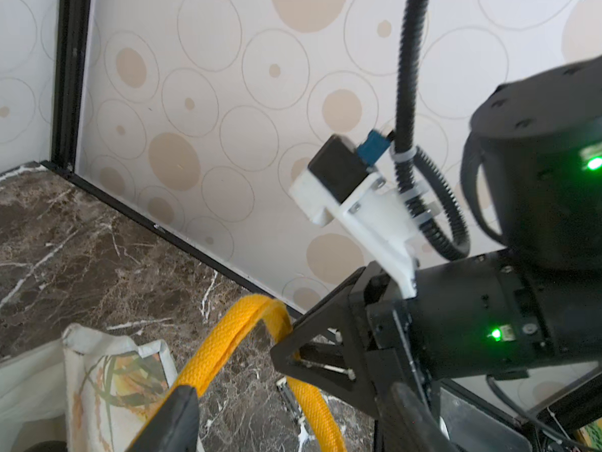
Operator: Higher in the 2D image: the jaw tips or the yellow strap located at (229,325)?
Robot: The yellow strap located at (229,325).
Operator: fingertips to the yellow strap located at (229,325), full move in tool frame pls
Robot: Left 1.3 in, down 2.1 in and forward 3.3 in.
